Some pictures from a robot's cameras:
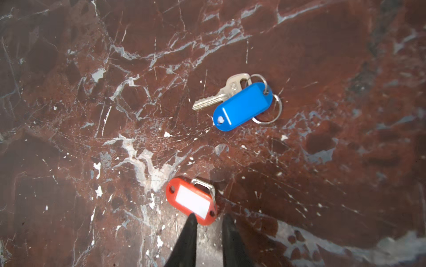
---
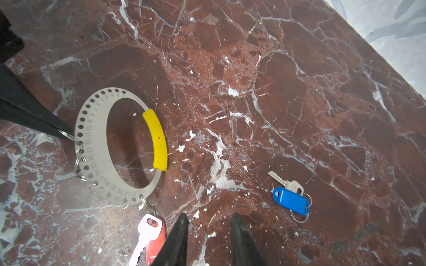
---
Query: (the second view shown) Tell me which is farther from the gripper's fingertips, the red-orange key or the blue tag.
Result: the blue tag
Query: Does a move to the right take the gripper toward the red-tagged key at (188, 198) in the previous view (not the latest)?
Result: no
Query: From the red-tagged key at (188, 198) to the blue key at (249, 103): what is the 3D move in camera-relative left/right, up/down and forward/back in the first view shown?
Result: right 47 mm, up 71 mm and back 8 mm
